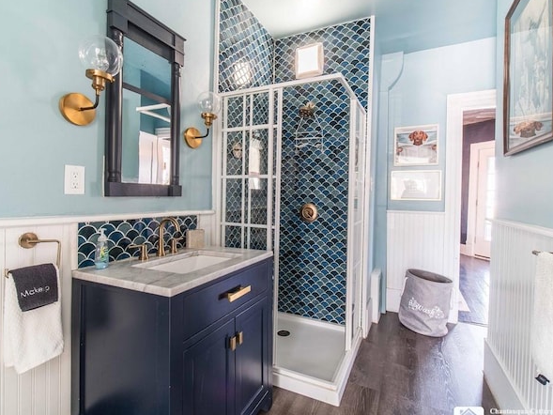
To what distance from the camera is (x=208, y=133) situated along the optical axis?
6.37 ft

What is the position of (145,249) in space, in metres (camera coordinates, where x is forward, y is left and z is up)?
(1.42, 0.66, -0.21)

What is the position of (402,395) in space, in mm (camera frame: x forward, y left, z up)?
(1730, -769, -1153)

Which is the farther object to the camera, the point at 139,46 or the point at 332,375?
the point at 332,375

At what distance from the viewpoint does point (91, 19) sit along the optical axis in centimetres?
124

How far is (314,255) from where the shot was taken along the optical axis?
104 inches

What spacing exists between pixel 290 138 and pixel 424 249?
6.06 ft

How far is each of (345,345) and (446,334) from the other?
1.15 metres

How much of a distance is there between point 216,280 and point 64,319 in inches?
25.9

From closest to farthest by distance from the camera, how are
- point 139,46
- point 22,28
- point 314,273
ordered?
point 22,28
point 139,46
point 314,273

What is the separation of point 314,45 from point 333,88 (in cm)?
48

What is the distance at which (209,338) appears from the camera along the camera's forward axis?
1.11m

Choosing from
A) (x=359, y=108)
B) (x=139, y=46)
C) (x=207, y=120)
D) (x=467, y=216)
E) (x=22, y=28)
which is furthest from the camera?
(x=467, y=216)

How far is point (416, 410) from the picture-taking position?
160cm

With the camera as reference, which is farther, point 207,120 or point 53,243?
point 207,120

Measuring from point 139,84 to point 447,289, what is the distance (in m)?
2.85

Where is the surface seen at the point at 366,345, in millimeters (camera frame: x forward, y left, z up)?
(2343, -744, -1148)

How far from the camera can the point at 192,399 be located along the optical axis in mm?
1022

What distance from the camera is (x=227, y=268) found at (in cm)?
122

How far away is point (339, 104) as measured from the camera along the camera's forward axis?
8.32 feet

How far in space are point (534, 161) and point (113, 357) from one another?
2.05m

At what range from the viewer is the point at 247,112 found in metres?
2.05
